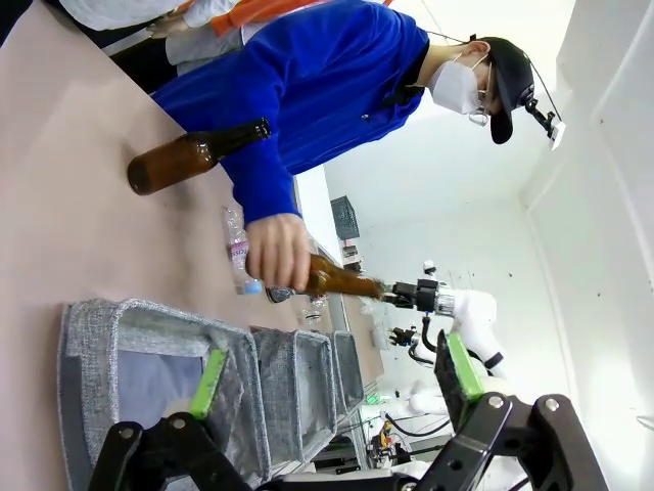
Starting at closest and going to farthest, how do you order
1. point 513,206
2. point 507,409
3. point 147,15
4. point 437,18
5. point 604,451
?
point 507,409, point 147,15, point 437,18, point 604,451, point 513,206

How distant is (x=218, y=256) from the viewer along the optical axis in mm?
625

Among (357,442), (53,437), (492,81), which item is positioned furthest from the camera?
(357,442)

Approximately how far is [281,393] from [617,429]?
10.229 feet

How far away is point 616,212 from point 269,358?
2.315m

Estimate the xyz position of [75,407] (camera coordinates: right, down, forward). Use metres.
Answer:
(-0.207, 0.128, 0.235)

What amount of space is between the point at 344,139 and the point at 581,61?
1.871 metres

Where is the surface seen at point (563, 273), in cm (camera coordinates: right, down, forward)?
(212.8, 20.4, 286.5)

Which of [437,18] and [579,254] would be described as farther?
[579,254]

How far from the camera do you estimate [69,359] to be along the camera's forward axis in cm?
25.0

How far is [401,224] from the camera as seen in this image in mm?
3740

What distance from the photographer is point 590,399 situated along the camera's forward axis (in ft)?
8.568

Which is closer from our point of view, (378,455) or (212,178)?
(212,178)

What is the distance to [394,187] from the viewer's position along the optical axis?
3026mm

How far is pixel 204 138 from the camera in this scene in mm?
415

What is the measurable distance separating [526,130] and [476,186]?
0.875m

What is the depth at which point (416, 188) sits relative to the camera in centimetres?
307.1

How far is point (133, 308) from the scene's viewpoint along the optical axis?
11.16 inches

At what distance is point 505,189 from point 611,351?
1791 mm

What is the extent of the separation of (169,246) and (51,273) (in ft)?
0.700

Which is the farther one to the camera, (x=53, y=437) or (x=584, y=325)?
(x=584, y=325)

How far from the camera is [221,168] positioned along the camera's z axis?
2.333 feet

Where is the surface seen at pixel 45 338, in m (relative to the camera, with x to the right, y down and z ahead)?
(-0.248, 0.077, 0.254)
